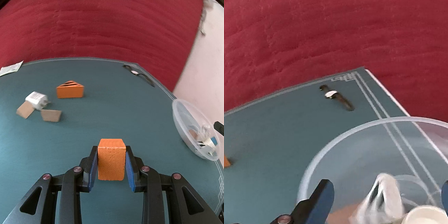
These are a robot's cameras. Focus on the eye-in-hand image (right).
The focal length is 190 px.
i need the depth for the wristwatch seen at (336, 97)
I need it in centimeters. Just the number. 42.6
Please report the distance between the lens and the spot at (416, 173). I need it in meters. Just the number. 0.209
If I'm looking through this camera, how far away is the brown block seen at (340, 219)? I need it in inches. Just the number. 6.7
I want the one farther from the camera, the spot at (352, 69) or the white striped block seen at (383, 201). spot at (352, 69)
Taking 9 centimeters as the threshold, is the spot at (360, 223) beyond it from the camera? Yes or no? Yes.
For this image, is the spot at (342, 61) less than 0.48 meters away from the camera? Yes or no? No.
